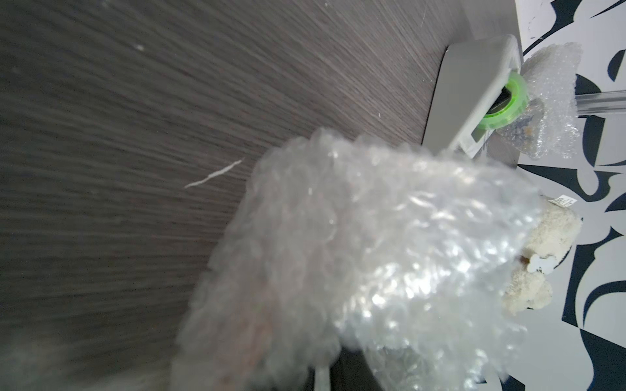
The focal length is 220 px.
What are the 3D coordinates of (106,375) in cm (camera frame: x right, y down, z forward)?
(-7.1, 5.9, 7.4)

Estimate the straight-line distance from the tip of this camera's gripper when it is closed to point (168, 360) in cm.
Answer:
6.1

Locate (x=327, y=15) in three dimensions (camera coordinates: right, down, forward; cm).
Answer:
(0.5, -8.1, 10.9)

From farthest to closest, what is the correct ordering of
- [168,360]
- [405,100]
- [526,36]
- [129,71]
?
[526,36] → [405,100] → [168,360] → [129,71]

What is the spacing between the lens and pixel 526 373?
51.1 centimetres

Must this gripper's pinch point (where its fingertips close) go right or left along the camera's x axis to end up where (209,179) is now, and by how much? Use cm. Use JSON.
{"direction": "left", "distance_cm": 4.2}

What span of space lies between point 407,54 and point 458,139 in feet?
0.251

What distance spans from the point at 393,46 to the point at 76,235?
181 millimetres

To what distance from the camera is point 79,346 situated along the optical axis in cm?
6.8

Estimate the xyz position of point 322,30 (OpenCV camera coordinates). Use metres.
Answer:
(0.003, -0.074, 0.109)

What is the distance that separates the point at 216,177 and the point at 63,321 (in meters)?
0.059

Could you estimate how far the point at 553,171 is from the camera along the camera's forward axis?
554 millimetres

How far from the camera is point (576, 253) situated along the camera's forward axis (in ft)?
1.628

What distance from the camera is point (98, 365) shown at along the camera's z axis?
0.236 feet

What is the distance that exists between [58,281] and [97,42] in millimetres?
64

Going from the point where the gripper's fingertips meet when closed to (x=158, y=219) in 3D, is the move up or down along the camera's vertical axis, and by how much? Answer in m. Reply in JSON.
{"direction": "up", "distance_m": 0.040}

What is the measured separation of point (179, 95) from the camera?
0.075 metres

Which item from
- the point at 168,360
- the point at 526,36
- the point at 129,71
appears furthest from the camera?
the point at 526,36

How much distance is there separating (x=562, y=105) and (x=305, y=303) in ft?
1.320

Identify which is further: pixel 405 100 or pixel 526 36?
pixel 526 36

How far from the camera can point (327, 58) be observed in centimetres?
11.4

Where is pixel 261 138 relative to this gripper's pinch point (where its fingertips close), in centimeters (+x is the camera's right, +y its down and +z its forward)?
(-2.5, -7.1, 0.1)

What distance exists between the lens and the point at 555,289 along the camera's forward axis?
50.5 centimetres

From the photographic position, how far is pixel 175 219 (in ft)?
0.262

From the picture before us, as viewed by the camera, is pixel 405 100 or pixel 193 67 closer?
pixel 193 67

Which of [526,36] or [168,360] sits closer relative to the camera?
[168,360]
